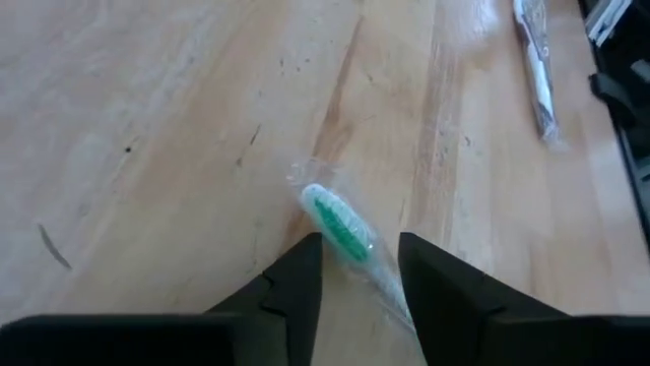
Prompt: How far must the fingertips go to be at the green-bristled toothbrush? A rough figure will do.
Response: about 1 cm

